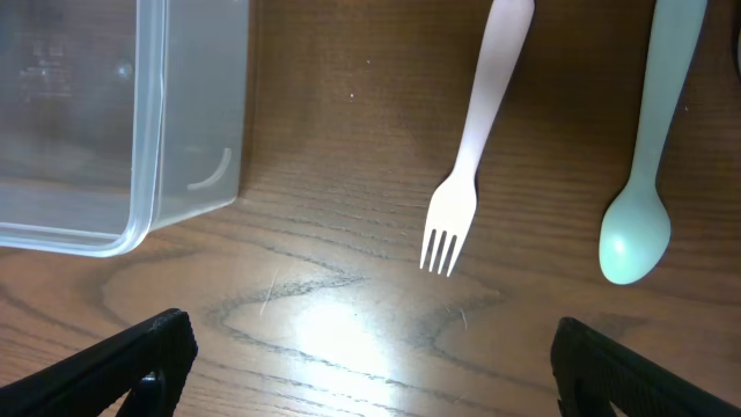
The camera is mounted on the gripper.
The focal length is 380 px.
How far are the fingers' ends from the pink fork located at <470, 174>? 14.3 cm in a straight line.
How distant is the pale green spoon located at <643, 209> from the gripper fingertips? Something like 18.2 cm.
